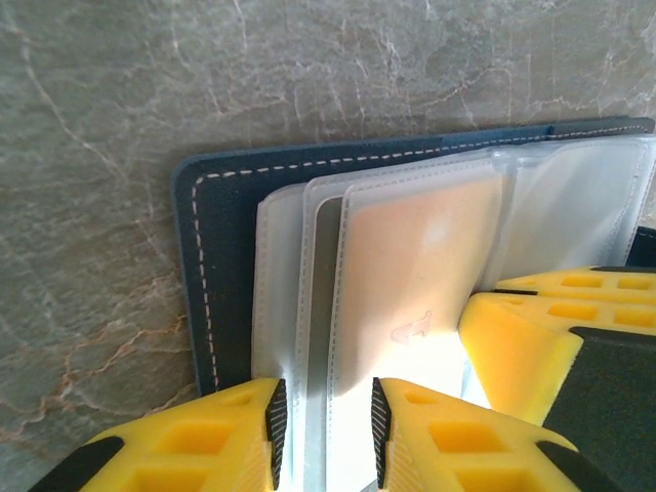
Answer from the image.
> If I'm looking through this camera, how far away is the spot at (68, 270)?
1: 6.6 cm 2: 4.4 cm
1: 6.6 cm
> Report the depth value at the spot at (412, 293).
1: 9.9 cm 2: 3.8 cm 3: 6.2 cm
1: 9.9 cm
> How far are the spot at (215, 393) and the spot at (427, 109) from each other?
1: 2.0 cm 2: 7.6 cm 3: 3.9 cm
2: 7.6 cm
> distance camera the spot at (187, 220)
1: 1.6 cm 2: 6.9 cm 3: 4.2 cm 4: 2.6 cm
2: 6.9 cm
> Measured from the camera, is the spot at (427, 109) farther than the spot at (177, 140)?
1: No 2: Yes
2: Yes
